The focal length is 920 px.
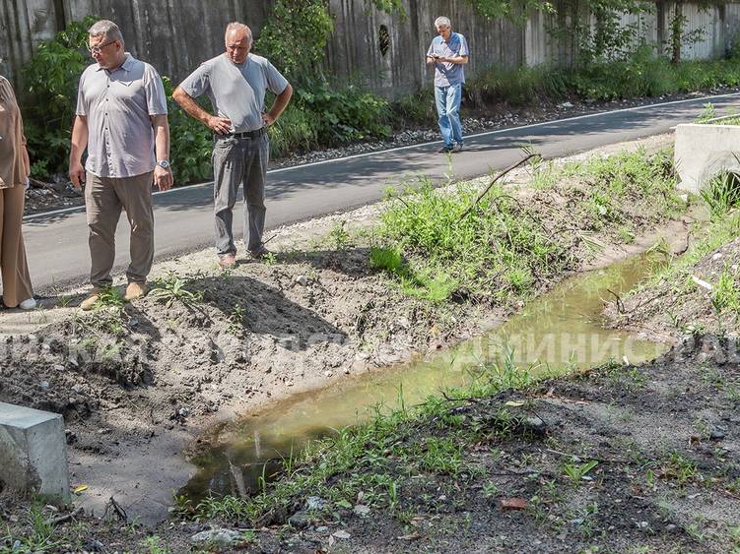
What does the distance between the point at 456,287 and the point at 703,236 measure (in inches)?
122

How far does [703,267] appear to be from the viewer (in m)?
8.17

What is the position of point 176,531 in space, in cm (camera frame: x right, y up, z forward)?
(-86, -113, 408)

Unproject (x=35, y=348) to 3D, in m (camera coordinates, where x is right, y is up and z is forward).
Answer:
(-2.15, -0.46, 5.93)

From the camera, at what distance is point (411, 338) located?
7685 mm

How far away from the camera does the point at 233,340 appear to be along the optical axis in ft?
22.1

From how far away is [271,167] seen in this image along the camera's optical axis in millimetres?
12806

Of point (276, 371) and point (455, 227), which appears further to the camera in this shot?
point (455, 227)

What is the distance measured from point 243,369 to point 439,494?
2781 mm

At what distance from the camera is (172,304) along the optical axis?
21.9ft

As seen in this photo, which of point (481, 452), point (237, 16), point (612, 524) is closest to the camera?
point (612, 524)

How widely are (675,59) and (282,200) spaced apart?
17969 mm

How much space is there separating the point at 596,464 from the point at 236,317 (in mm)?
3312

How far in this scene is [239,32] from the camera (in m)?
6.91

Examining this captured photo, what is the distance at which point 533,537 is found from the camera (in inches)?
147

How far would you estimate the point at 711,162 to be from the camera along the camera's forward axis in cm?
1058

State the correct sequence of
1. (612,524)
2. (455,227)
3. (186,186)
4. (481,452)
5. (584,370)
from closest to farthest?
1. (612,524)
2. (481,452)
3. (584,370)
4. (455,227)
5. (186,186)

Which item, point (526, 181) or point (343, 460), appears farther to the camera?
point (526, 181)

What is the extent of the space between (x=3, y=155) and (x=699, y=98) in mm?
17298

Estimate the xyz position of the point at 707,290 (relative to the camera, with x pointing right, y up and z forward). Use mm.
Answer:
(2844, -116, 7772)

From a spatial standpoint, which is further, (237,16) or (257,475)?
(237,16)

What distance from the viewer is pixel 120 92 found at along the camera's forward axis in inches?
241

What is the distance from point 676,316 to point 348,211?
3536mm
